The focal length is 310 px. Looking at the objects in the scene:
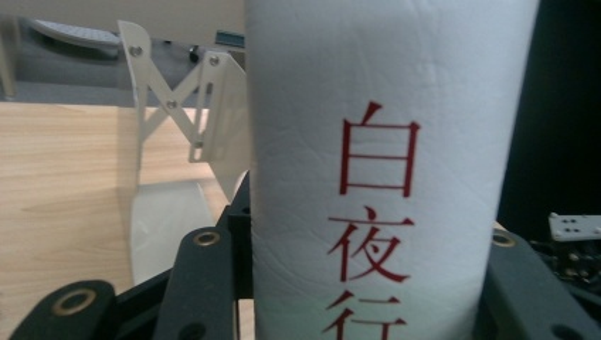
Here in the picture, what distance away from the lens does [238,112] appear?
31.3 cm

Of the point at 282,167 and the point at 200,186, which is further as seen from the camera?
the point at 200,186

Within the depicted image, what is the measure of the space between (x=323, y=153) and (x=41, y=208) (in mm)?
330

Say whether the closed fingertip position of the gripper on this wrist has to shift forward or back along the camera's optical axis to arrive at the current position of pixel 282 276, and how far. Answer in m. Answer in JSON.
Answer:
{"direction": "back", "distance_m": 0.051}

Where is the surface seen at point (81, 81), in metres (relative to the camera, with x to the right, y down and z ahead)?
(-0.984, -0.399, 1.369)

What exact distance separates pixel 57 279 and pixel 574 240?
494 mm

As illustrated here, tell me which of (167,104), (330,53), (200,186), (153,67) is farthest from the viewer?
(200,186)

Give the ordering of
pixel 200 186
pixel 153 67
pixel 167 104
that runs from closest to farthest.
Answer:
pixel 153 67 < pixel 167 104 < pixel 200 186

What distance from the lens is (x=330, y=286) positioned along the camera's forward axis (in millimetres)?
60

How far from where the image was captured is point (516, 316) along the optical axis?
52 mm

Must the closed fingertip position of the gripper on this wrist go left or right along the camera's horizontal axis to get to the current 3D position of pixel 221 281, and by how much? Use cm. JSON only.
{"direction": "left", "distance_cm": 2.6}

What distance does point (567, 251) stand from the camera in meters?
0.34

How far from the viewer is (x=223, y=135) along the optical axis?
338 millimetres

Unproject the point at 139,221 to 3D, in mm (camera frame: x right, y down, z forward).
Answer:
(-158, 51, 301)

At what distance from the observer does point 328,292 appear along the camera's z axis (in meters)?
0.06

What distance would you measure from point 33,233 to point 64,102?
1.24 meters

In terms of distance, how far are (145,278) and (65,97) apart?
4.419 feet

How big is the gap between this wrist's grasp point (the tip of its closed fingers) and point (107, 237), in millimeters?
255

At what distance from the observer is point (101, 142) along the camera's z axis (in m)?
0.37

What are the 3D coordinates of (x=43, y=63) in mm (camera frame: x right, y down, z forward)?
(-1155, -482, 1369)

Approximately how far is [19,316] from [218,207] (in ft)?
0.60

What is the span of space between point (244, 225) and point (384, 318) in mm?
41

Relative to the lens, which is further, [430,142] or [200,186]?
[200,186]

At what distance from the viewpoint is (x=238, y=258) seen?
82 mm

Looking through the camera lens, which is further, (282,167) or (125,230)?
(125,230)

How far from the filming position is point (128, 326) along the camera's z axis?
6.4 cm

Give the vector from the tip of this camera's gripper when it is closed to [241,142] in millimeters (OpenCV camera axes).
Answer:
(-72, -37, 210)
